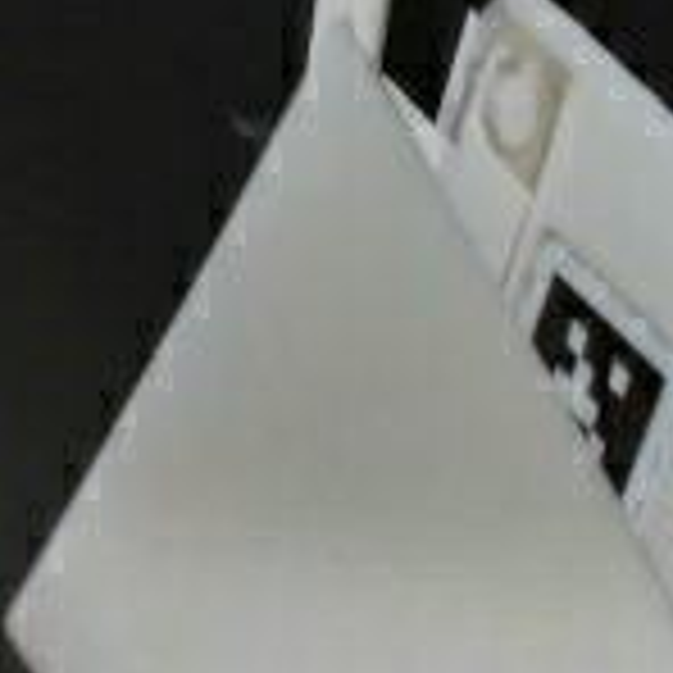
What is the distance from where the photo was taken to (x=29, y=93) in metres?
0.264

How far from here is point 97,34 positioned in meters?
0.257

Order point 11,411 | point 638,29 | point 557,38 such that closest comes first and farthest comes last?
point 557,38 → point 638,29 → point 11,411

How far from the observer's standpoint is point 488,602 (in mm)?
85

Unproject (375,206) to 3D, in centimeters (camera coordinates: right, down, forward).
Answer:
(0.4, -0.8, 8.2)

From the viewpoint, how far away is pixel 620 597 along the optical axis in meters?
0.084

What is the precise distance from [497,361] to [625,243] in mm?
46

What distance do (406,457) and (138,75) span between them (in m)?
0.199

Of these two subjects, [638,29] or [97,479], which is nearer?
[97,479]

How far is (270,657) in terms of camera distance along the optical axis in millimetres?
88

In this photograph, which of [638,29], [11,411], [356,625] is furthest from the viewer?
[11,411]

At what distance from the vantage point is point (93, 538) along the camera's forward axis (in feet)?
0.293

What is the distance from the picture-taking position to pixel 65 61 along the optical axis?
26.0 centimetres

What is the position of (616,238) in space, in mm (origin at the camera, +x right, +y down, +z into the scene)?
(45, -9, 117)

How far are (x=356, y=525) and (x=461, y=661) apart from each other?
0.015 metres

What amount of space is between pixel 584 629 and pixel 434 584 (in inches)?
0.69

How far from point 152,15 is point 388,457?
0.196 m

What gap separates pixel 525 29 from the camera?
11.7 centimetres

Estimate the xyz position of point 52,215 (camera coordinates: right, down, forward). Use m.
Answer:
(-0.107, -0.025, 0.268)

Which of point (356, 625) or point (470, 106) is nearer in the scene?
point (356, 625)

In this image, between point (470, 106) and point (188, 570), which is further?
point (470, 106)

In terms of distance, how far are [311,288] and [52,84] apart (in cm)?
21.1

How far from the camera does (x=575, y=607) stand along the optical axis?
0.084 metres
